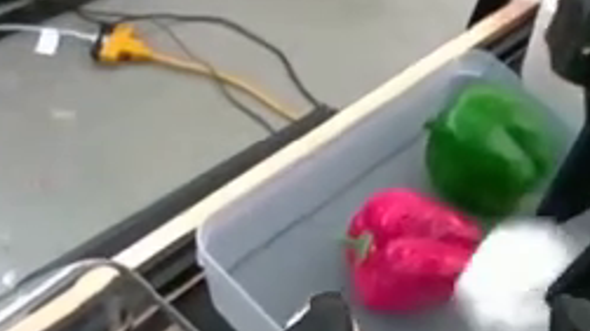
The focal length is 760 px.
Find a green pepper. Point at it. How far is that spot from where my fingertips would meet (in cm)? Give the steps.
Where the fingertips would meet: at (455, 328), depth ≈ 11.0 cm
Green pepper: at (490, 142), depth ≈ 49.1 cm
Ahead = object depth − fingertip depth = 49.1 − 11.0 = 38.1 cm
Right of the fingertips ≈ 5.8 cm
Down from the fingertips ≈ -5.3 cm
Total distance = √(ahead² + right² + down²) = √(38.1² + 5.8² + (-5.3)²) = 38.9 cm
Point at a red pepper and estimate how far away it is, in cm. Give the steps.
Location: (412, 242)
Edges: (374, 308), (432, 201)
Span in pixels = √((432 − 374)² + (308 − 201)²) = 122 px
Actual span ≈ 7.3 cm
Distance from the camera = focal length × actual span ÷ span in pixels = 760 × 7.3 ÷ 122 = 45.5 cm
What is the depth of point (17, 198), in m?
1.437
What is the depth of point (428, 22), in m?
1.966
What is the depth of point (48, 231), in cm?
140.8
